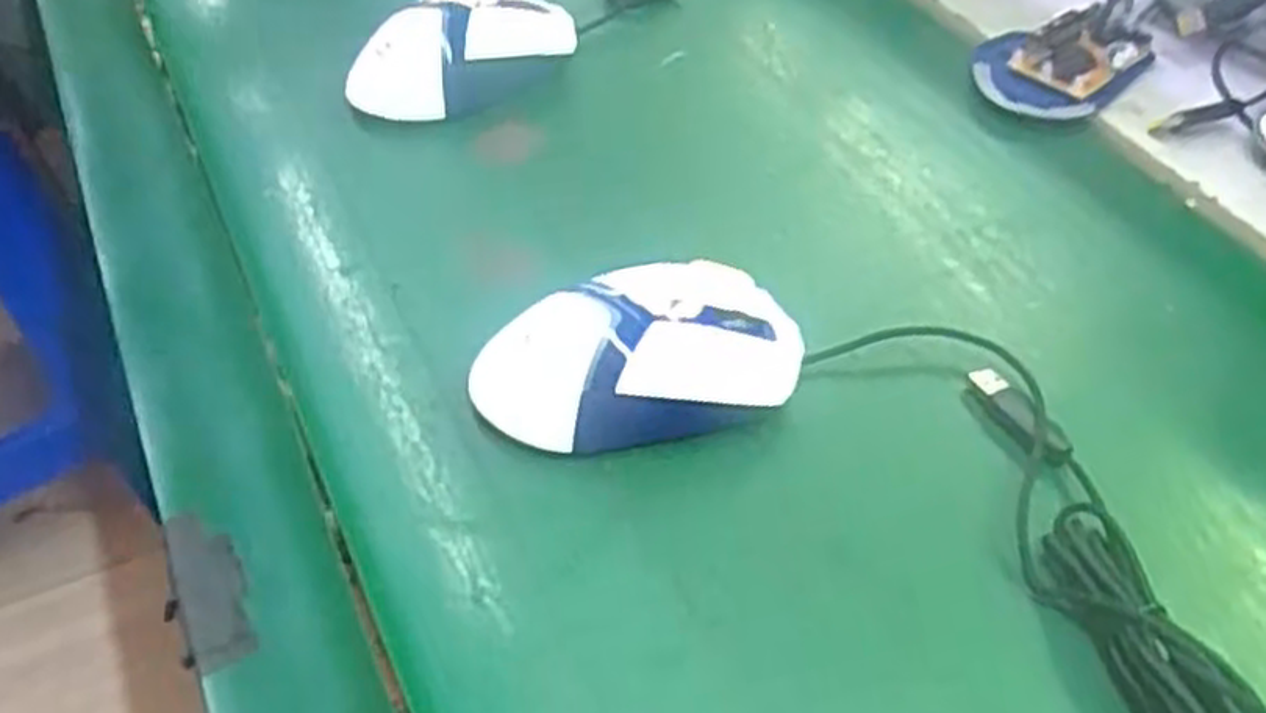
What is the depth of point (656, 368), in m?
0.39
